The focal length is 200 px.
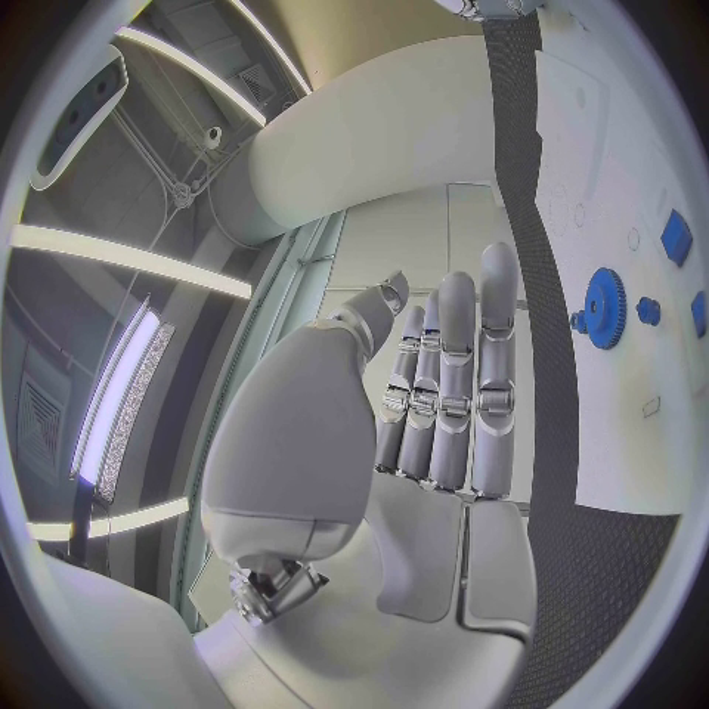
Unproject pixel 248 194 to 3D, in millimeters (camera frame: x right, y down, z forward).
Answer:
(-908, -1084, 1335)

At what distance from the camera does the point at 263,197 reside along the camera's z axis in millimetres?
1347

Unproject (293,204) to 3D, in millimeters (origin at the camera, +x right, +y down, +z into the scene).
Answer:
(-510, -962, 1379)

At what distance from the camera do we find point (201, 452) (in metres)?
1.444

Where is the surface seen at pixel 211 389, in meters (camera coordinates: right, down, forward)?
(-1.331, 0.238, 1.555)

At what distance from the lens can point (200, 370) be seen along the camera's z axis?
5.552 feet

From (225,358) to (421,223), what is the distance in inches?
76.84

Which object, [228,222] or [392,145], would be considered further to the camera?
[228,222]

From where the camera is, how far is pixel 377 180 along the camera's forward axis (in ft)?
3.652

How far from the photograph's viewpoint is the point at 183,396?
156.4cm

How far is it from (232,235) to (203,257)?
0.353m

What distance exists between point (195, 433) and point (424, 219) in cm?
255.4

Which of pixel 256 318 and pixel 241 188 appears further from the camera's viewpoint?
pixel 256 318

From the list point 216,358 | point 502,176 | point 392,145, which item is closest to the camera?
point 502,176

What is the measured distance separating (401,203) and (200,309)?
6.925ft

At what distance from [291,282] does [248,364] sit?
2.689 ft

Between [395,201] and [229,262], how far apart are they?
1.699 meters

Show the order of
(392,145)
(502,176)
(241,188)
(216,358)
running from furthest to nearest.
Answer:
1. (216,358)
2. (241,188)
3. (392,145)
4. (502,176)

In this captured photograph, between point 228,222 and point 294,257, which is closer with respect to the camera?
point 228,222

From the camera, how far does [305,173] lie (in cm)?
116.5

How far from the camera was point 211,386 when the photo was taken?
157.4cm

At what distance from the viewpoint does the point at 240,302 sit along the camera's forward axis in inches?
69.83

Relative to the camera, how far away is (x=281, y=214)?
4.820ft
